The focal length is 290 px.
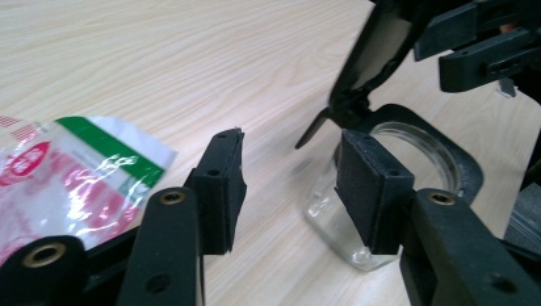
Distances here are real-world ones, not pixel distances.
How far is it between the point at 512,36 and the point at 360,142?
126 mm

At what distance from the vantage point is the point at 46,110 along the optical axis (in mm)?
225

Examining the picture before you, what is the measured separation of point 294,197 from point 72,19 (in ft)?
0.970

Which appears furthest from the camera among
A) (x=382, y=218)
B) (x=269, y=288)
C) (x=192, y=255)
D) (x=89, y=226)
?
(x=269, y=288)

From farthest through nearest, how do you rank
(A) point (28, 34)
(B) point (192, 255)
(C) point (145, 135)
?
1. (A) point (28, 34)
2. (C) point (145, 135)
3. (B) point (192, 255)

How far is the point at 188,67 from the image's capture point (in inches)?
11.47

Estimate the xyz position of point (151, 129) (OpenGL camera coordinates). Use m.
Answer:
(-0.098, 0.020, -0.236)

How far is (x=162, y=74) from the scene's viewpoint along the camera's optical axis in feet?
0.911

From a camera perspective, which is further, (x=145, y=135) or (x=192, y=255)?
(x=145, y=135)

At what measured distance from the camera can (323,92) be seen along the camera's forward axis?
0.314 m

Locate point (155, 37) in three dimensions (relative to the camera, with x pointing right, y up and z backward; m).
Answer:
(-0.125, 0.125, -0.309)

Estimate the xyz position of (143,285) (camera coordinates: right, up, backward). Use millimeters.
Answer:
(-22, -23, -49)

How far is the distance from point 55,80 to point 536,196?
171.2 cm

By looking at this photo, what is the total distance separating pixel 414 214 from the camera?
0.073 meters

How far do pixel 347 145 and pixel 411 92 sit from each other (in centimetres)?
29.9

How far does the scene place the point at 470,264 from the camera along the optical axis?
0.052 meters

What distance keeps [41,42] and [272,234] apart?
10.97 inches

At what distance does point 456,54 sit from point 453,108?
0.231 meters

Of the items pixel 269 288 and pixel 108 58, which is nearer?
pixel 269 288

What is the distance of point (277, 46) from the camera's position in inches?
13.71

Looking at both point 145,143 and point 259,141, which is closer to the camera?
point 145,143

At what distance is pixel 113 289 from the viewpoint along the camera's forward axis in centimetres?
6.1

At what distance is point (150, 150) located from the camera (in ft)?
0.503
